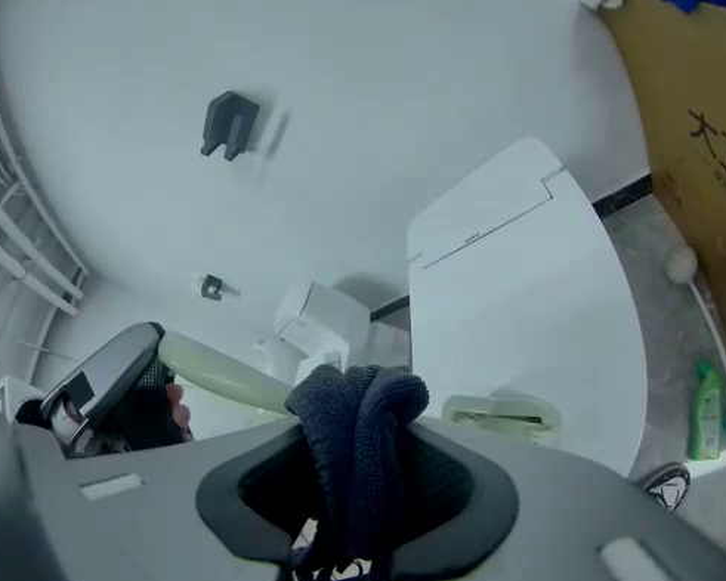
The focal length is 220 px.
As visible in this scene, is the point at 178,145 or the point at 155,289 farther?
the point at 155,289

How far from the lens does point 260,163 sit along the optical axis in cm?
63.1

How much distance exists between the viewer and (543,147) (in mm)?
332

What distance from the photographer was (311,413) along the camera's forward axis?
0.077 meters

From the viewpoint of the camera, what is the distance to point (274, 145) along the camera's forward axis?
0.578m

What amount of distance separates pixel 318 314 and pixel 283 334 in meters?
0.339

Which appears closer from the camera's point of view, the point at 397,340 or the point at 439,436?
the point at 439,436

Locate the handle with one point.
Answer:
[221,370]

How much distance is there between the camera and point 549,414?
18.9 centimetres

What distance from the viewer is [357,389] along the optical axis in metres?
0.087

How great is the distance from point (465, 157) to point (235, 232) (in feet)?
3.116

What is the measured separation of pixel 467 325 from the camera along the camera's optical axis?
14.68 inches

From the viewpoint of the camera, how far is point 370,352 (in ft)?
3.257

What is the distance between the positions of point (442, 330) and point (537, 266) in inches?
7.98

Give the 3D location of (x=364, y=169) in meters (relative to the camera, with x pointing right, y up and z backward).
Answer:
(0.006, 0.366, -0.629)

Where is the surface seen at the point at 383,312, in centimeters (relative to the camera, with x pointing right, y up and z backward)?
(13.2, -14.1, -140.0)

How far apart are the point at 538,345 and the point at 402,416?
29.1cm

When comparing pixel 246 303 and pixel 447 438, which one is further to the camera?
pixel 246 303
